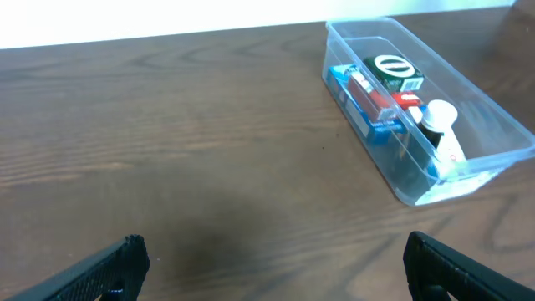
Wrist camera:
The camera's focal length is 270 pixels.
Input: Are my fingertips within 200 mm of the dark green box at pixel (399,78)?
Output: no
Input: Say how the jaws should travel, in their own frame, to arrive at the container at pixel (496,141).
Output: right: 273 mm, down: 60 mm, forward: 226 mm
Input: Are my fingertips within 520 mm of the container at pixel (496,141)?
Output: yes
